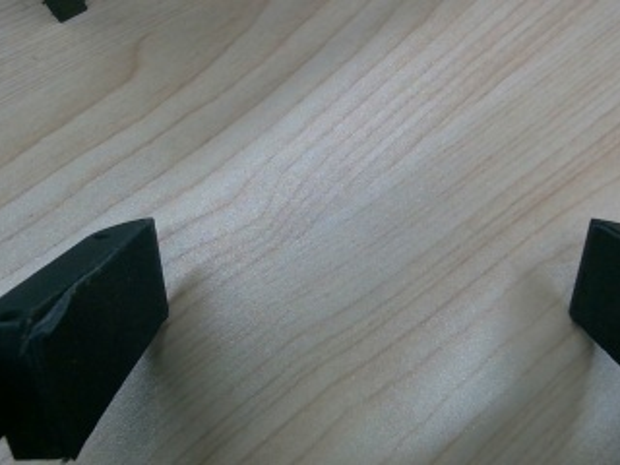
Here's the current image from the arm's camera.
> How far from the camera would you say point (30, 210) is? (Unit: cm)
13.7 centimeters.
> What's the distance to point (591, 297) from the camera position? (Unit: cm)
8.7 centimeters.
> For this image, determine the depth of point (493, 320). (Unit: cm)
11.9 centimeters.
